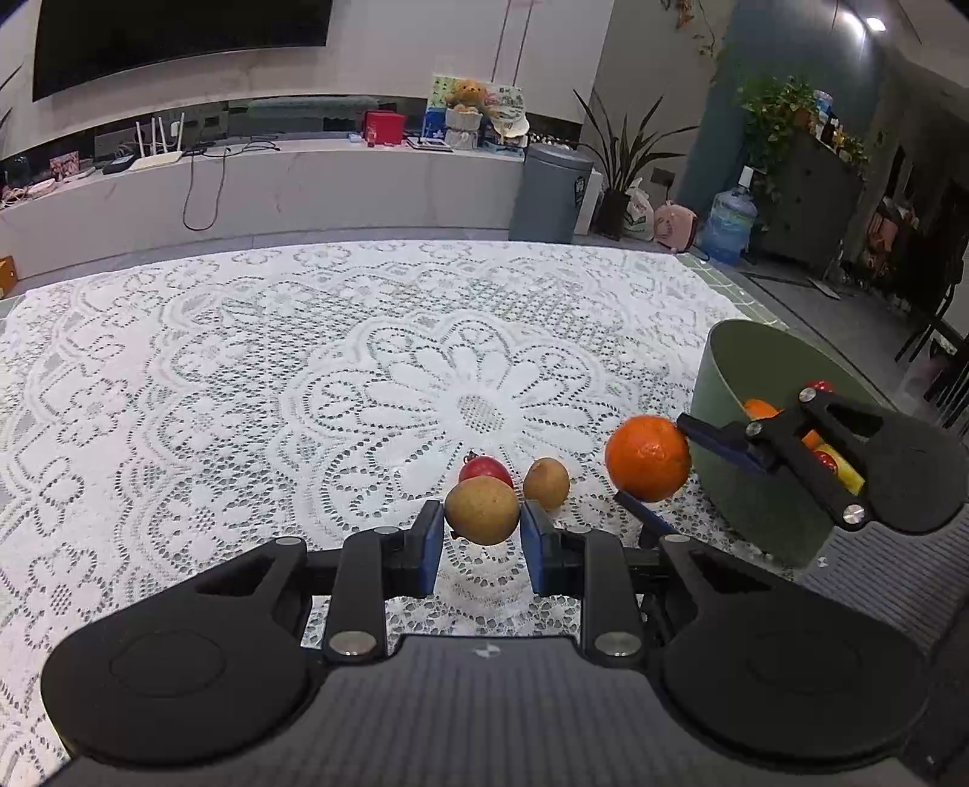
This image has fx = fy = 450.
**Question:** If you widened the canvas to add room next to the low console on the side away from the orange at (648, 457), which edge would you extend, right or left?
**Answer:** left

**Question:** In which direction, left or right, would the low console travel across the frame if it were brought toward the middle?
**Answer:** right

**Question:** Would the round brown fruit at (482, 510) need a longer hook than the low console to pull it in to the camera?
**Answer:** no

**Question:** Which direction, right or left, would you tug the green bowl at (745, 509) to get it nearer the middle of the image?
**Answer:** left

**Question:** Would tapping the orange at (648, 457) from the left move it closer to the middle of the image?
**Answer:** no

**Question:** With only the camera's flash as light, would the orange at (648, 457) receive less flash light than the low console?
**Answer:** no

